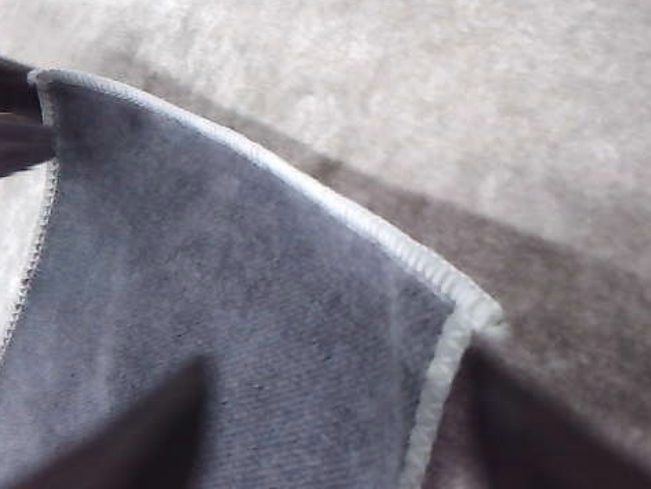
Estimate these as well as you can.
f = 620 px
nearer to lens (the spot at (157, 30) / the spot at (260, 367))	the spot at (260, 367)
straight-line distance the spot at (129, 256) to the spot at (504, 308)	14.7 centimetres
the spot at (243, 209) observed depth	18.3 centimetres
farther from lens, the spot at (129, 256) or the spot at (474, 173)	the spot at (129, 256)
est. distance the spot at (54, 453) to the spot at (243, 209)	13.0 centimetres
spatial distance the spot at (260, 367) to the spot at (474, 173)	7.4 centimetres
